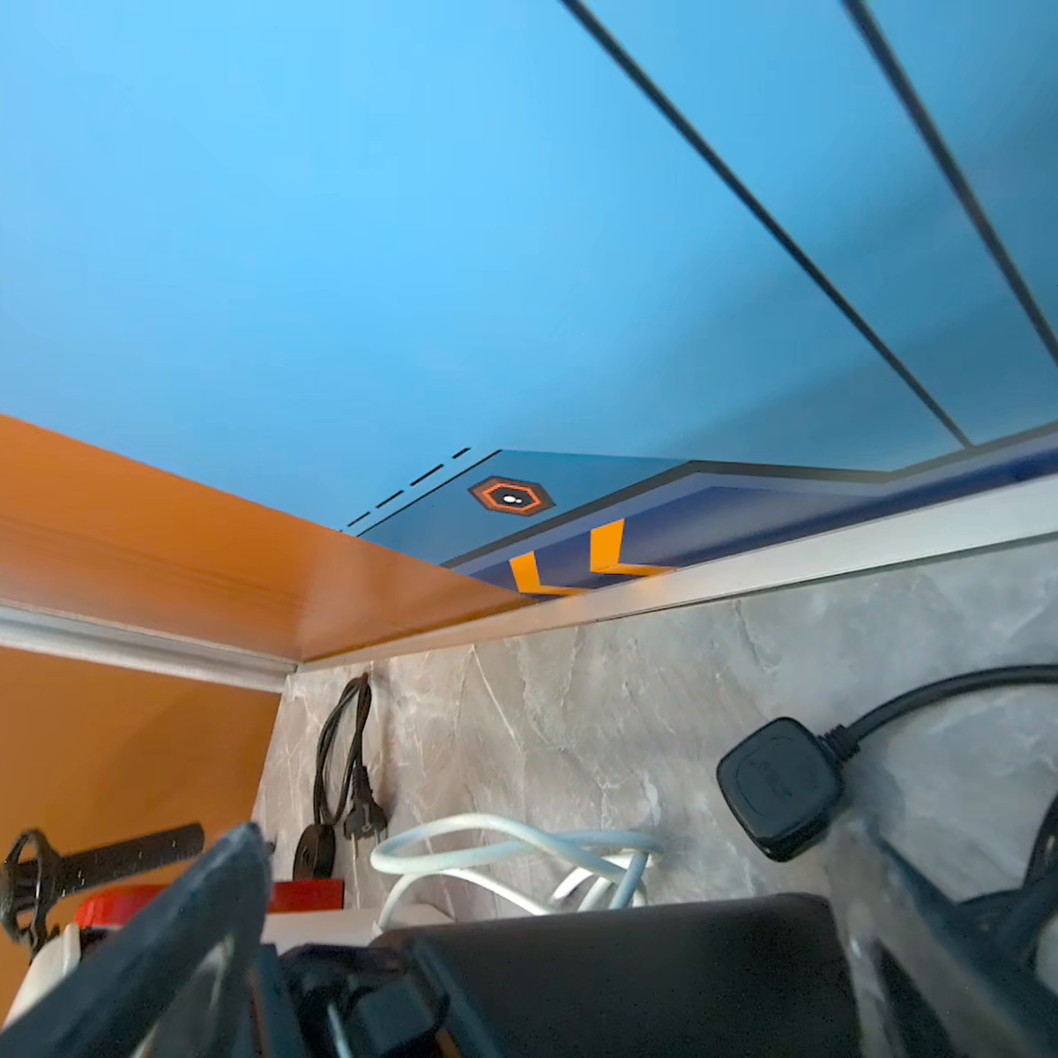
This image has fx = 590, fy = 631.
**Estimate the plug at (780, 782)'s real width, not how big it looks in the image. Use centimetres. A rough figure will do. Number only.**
5

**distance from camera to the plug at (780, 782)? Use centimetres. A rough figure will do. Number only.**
24

